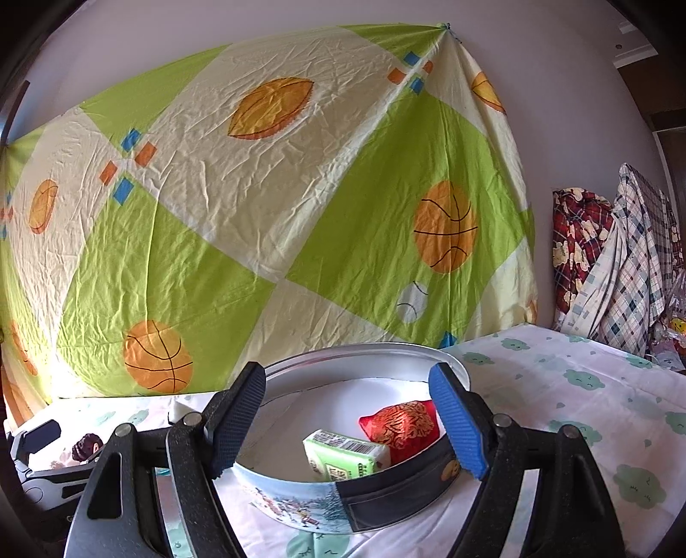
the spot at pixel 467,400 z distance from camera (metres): 0.08
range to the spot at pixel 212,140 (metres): 0.33
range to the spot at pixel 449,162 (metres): 0.41
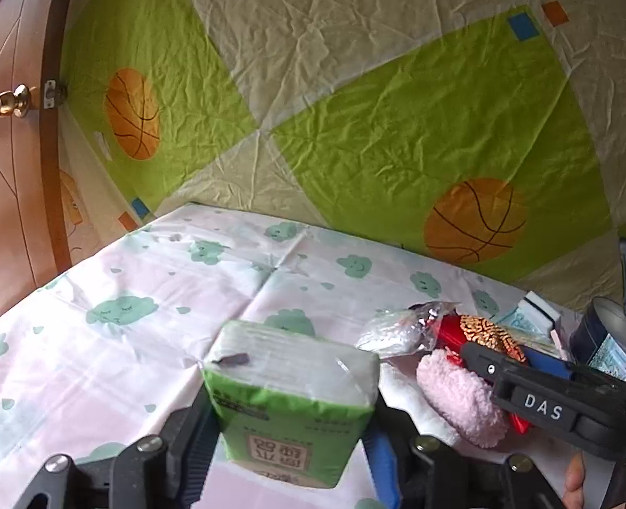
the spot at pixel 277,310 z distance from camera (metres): 0.30
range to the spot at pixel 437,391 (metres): 0.19
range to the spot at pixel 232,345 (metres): 0.09
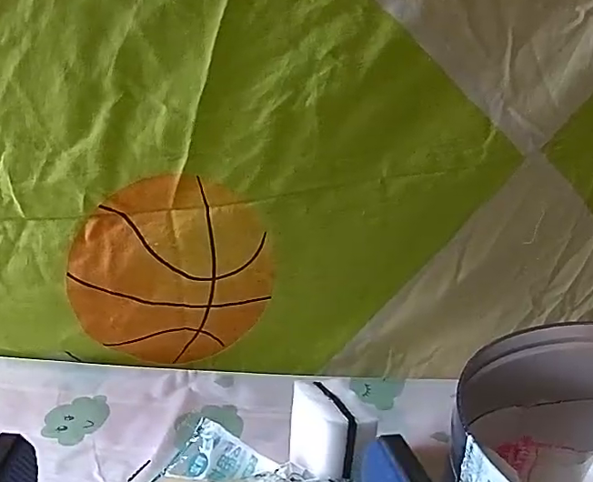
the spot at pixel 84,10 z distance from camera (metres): 0.32
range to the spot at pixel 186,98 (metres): 0.34
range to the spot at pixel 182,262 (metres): 0.37
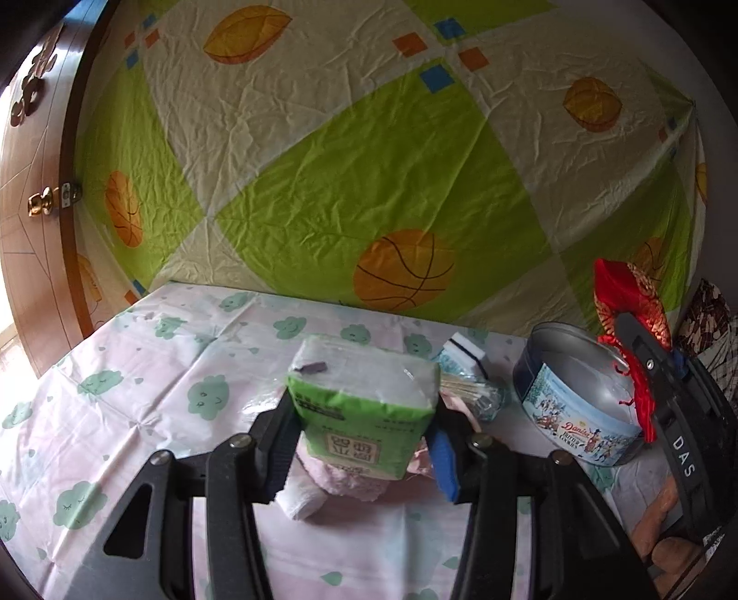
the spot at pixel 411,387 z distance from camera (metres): 0.09
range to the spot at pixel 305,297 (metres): 0.47
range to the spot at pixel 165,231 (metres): 0.40
